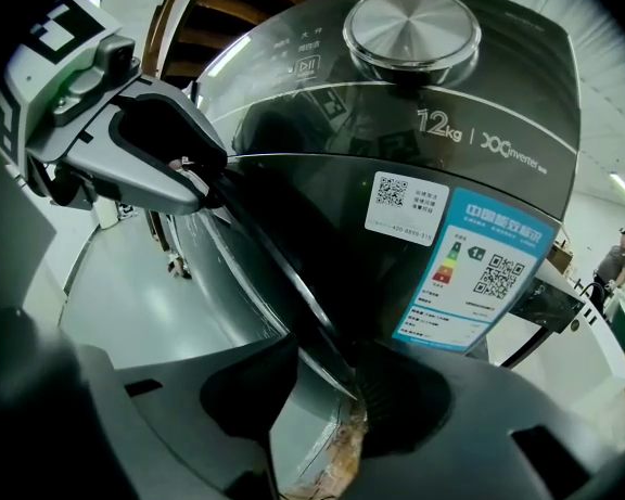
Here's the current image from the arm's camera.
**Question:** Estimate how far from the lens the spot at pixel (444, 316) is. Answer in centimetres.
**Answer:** Roughly 8.4 cm

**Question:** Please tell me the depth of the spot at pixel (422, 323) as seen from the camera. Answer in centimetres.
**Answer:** Roughly 9.4 cm

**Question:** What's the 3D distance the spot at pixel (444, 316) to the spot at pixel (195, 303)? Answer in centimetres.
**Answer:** Roughly 122.6 cm

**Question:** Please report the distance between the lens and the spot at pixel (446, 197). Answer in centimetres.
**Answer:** Roughly 6.3 cm

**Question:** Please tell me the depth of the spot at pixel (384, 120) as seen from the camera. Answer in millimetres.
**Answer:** Roughly 65 mm

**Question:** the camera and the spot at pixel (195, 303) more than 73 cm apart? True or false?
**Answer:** True

